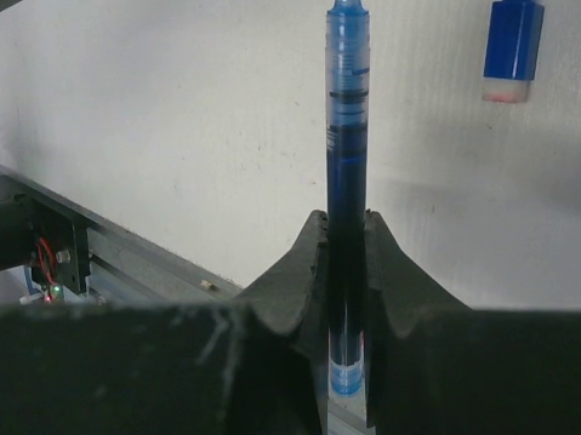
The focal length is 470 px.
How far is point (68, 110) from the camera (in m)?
0.368
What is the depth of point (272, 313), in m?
0.073
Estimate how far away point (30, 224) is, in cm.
42.2
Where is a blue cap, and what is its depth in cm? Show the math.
Pixel: (517, 16)
Edge pixels: (490, 18), (541, 26)
Apparent size = sqrt((541 - 490)^2 + (26 - 18)^2) = 52 px
Physical size ≈ 1.6 cm
Distance from the camera = focal length * physical size / apparent size = 470 * 1.6 / 52 = 14.5 cm
